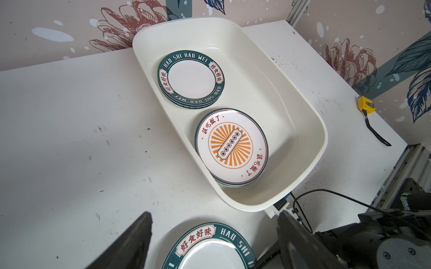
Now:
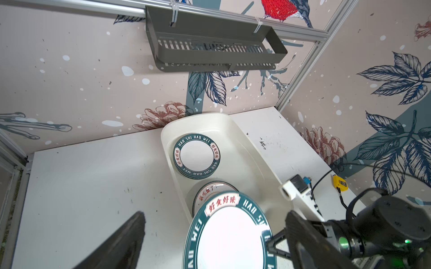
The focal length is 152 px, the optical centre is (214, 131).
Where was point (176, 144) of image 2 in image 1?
[160, 65]
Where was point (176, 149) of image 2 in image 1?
[162, 71]
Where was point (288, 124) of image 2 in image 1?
[304, 41]
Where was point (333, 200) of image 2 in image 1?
[358, 124]
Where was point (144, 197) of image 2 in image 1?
[125, 136]
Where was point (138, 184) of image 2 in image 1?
[113, 120]
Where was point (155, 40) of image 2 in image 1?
out of view
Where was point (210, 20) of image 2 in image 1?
out of view
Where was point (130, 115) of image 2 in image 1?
[79, 20]
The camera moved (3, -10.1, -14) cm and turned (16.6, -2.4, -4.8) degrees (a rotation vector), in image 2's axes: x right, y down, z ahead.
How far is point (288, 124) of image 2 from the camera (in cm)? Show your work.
Match in image 1: (304, 41)
Lens distortion: small, but non-square pixels can throw off triangulation
Depth by eye ≈ 90.2 cm
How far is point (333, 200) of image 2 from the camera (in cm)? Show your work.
Match in image 1: (358, 124)
Lens distortion: small, but non-square pixels can throw off triangulation
Depth by eye ≈ 63.9 cm
